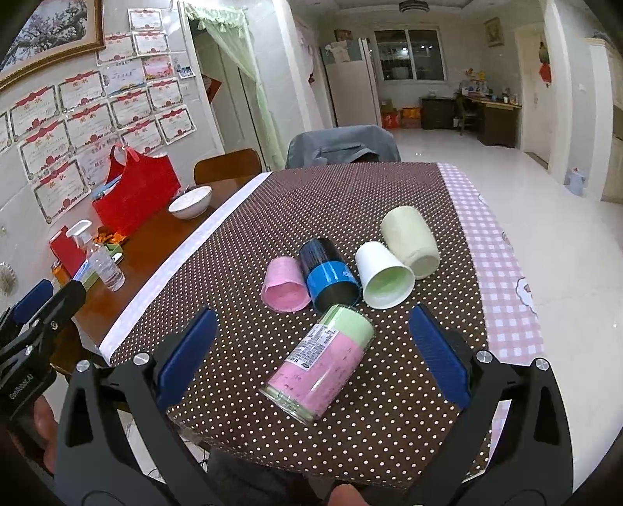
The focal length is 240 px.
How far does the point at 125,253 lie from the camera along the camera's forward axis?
65.5 cm

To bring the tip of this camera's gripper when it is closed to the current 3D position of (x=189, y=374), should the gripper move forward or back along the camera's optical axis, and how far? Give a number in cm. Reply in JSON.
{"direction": "back", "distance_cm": 5.4}

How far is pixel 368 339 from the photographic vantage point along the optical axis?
246 millimetres

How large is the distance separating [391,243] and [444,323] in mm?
144

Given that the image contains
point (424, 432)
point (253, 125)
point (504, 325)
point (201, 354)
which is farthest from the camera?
point (253, 125)

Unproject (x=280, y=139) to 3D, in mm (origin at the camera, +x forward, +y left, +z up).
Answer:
(2381, 343, 1070)

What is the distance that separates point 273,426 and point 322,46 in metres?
4.291

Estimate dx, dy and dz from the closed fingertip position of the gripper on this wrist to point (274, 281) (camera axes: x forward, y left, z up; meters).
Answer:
(0.204, 0.055, -0.020)

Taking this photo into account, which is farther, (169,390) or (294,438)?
(294,438)

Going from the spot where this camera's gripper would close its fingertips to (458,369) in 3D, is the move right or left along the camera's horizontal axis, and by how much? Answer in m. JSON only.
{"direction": "right", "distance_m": 0.048}

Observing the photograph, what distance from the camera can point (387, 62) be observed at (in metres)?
3.628

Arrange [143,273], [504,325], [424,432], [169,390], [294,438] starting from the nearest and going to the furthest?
[169,390] < [424,432] < [294,438] < [504,325] < [143,273]

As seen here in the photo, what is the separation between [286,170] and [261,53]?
1.944m

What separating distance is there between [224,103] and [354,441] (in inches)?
106.01

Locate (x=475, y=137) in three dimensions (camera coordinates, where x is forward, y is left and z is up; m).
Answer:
(3.158, -2.777, 1.757)

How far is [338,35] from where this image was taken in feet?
9.185

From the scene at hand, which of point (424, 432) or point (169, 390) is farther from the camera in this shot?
point (424, 432)

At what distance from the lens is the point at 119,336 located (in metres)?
0.350

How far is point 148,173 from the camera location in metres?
0.846

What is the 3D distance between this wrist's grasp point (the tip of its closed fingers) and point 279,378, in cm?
12.4

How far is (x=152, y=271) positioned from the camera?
52.5cm

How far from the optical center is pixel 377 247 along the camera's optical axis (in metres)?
0.345

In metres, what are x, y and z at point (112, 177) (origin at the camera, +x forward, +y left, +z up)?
(0.825, 0.956, 0.303)

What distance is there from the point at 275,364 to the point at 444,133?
4473 mm

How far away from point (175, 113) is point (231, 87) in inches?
45.69

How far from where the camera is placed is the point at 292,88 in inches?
81.21
